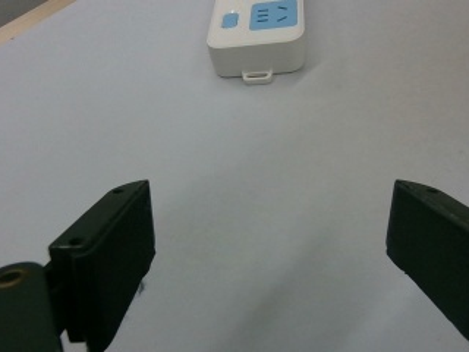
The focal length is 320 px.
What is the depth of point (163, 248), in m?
0.176
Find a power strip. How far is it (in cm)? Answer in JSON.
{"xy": [255, 37], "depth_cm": 22.4}
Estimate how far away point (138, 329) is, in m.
0.154
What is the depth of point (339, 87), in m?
0.224
